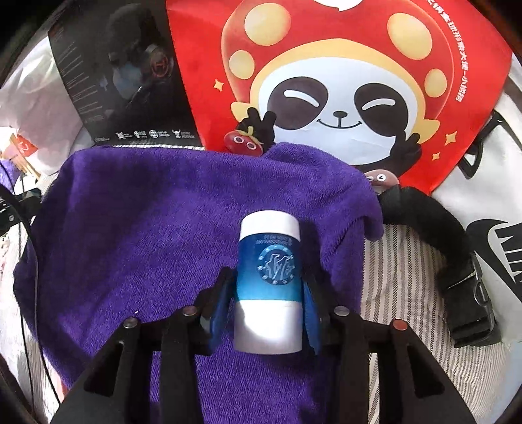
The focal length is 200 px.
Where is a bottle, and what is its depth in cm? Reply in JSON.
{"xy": [268, 287], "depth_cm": 8.9}
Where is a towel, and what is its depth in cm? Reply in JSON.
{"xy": [147, 228], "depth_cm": 14.2}
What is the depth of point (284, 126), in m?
0.125
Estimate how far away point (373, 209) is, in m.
0.107
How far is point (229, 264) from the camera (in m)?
0.129
